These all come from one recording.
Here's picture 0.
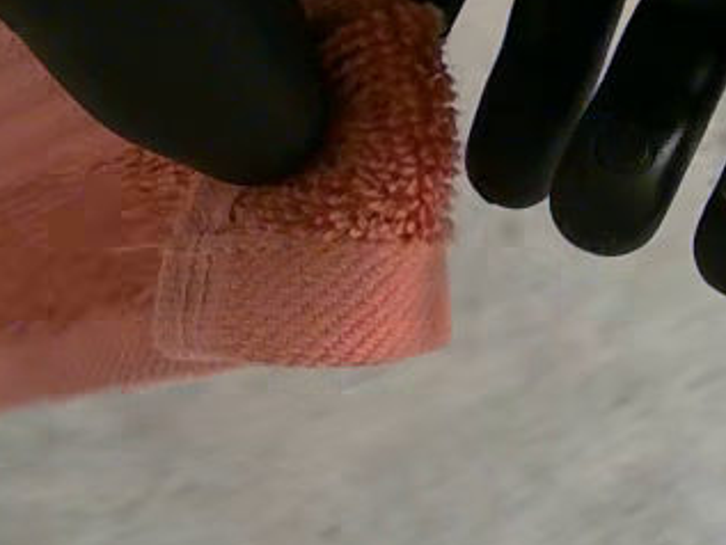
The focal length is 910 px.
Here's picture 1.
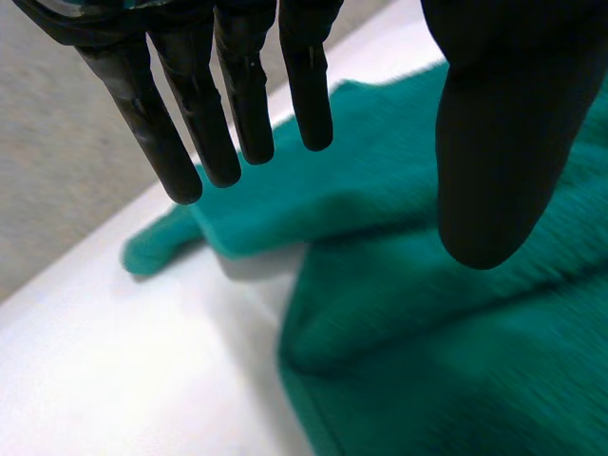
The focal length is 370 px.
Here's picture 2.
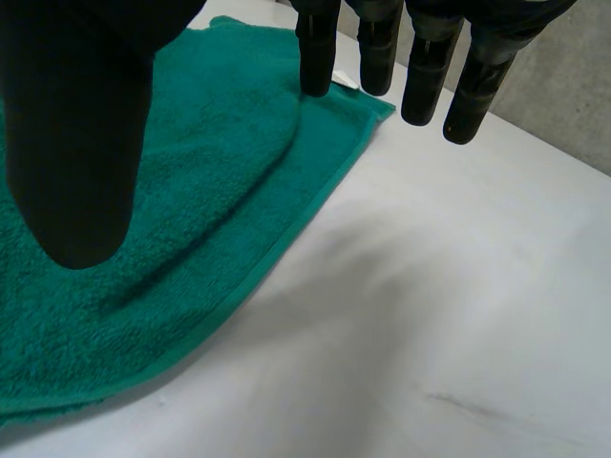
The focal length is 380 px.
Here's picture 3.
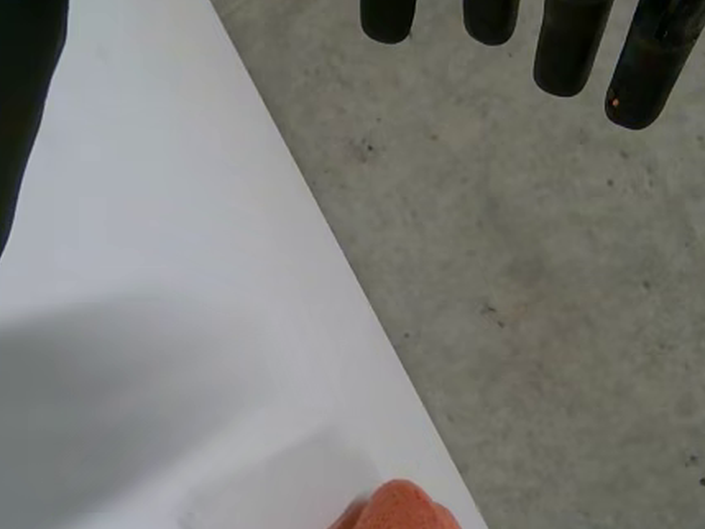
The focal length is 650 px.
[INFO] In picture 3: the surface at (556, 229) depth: 61.2 cm.
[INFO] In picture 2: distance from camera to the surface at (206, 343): 17.0 cm.
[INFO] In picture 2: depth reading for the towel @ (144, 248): 18.6 cm.
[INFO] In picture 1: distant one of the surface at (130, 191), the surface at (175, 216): The surface at (130, 191).
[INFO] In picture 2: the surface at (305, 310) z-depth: 19.8 cm.
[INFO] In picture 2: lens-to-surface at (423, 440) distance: 16.3 cm.
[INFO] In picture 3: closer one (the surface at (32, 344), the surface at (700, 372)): The surface at (32, 344).
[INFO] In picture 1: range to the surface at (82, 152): 58.4 cm.
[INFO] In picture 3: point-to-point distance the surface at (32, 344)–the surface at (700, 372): 55.2 cm.
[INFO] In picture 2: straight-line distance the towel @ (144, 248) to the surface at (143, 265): 1.0 cm.
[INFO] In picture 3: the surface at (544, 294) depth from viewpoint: 62.1 cm.
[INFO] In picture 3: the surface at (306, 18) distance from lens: 67.3 cm.
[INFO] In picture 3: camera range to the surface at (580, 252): 60.7 cm.
